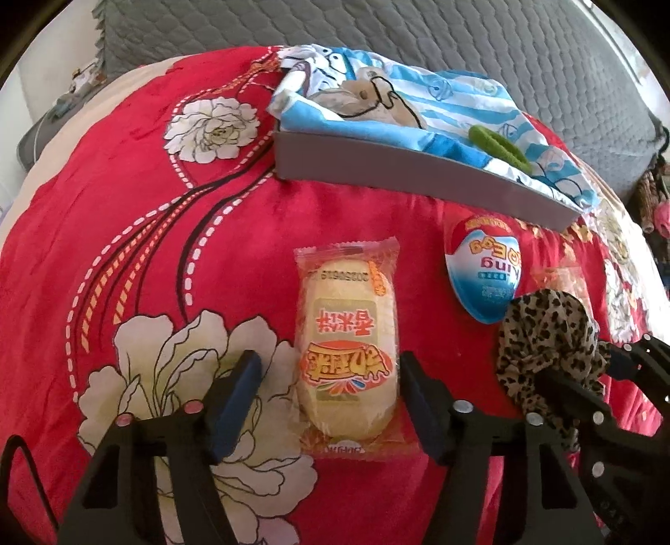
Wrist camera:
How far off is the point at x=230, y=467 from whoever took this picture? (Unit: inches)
I'd say 3.7 inches.
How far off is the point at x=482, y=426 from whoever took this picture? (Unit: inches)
I'd say 2.4 inches.
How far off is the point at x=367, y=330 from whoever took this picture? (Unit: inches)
I'd say 4.0 inches.
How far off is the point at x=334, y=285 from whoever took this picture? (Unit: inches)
I'd say 4.3 inches.
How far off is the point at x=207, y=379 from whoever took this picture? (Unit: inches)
I'd say 4.1 inches.
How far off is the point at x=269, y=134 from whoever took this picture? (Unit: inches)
I'd say 7.3 inches.
